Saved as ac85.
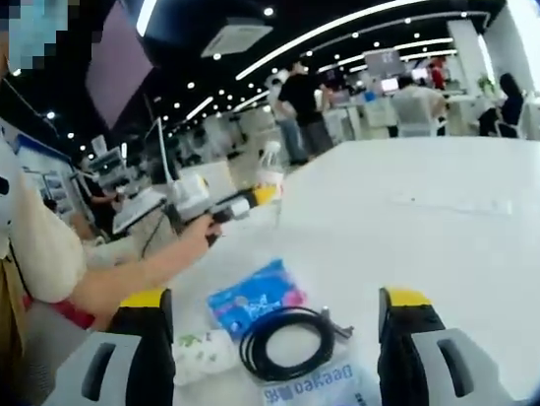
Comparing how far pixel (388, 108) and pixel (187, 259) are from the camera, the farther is pixel (388, 108).
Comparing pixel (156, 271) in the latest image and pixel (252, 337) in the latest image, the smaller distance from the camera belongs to pixel (252, 337) in the latest image.
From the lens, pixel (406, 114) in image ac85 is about 163.2 cm away.
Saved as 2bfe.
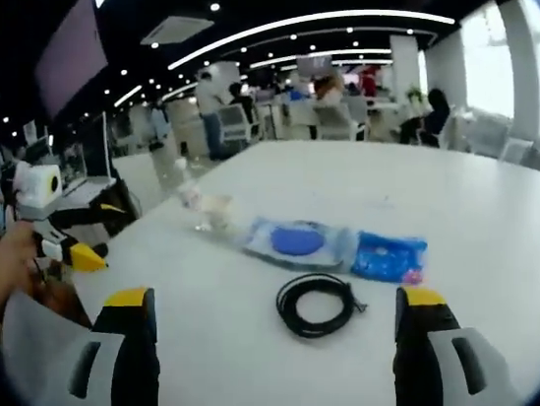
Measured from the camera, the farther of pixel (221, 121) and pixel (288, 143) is pixel (221, 121).
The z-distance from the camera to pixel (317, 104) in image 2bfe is 202.9 cm.
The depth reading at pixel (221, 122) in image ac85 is 478.2 cm.
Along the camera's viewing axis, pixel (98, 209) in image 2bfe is 26.0 cm out.
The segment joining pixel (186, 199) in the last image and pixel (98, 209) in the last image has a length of 21.6 cm.
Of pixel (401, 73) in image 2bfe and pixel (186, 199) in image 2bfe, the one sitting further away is pixel (401, 73) in image 2bfe.
